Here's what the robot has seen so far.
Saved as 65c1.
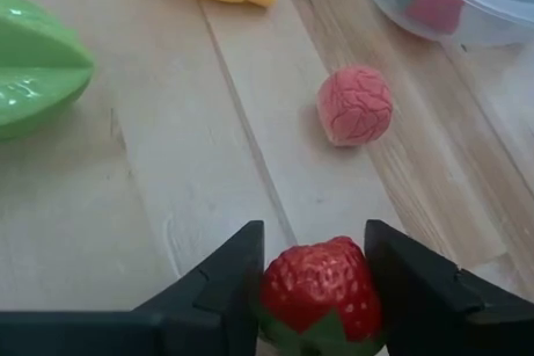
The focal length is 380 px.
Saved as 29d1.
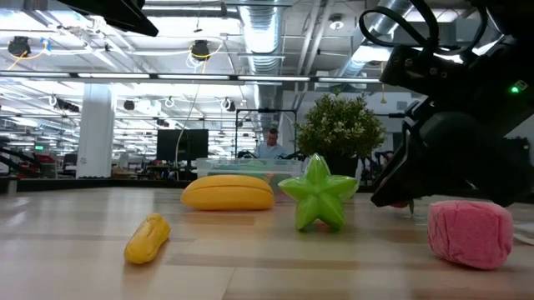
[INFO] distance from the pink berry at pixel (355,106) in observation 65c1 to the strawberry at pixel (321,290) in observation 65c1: 2.7 inches
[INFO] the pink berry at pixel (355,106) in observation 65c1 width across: 1.0 inches
